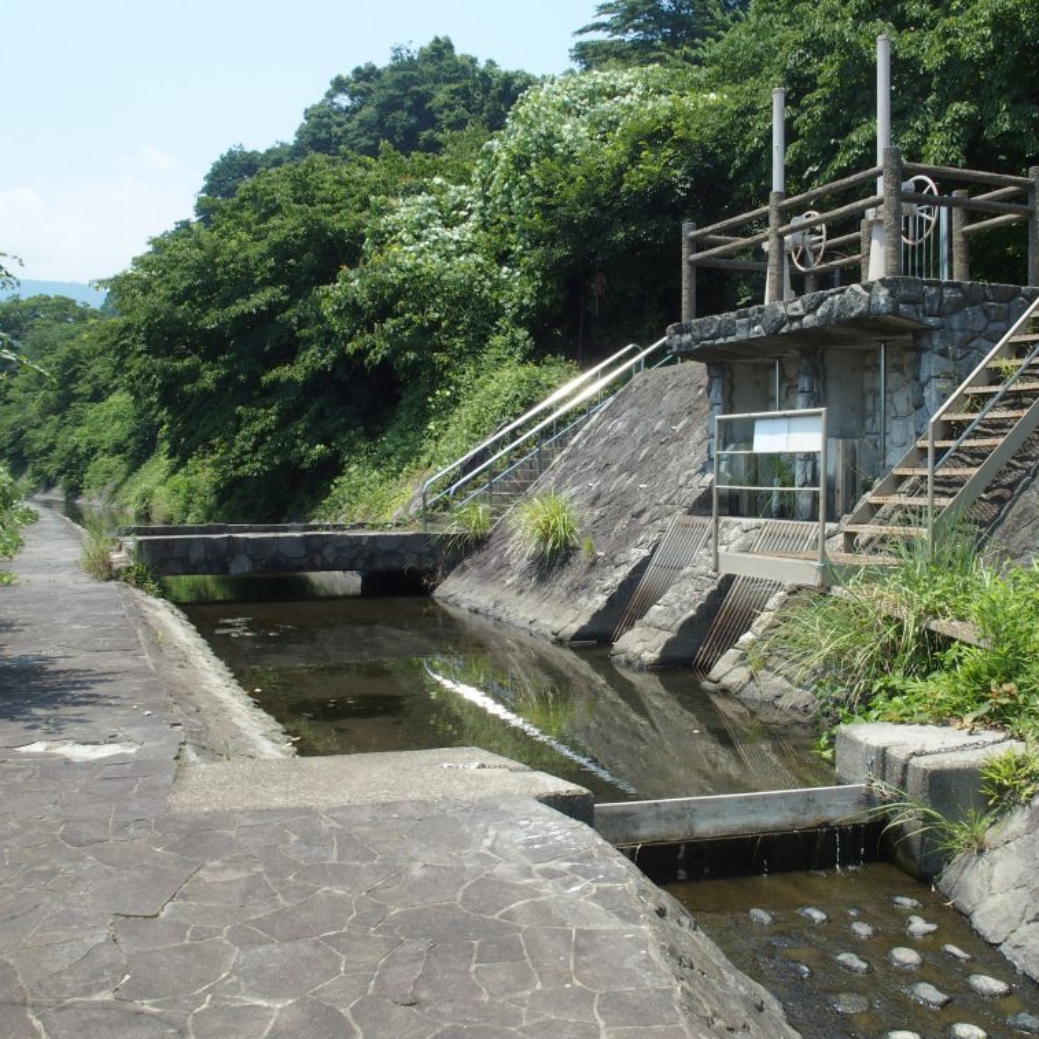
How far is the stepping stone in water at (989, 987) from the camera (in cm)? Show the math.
Edge pixels: (968, 979), (1010, 991)
True span ≈ 19.3 cm
Apparent span = √((1010 − 968)² + (991 − 979)²) = 44 px
Focal length ≈ 1210 px
Distance = focal length × true span ÷ apparent span = 1210 × 19.3 ÷ 44 = 530.8 cm
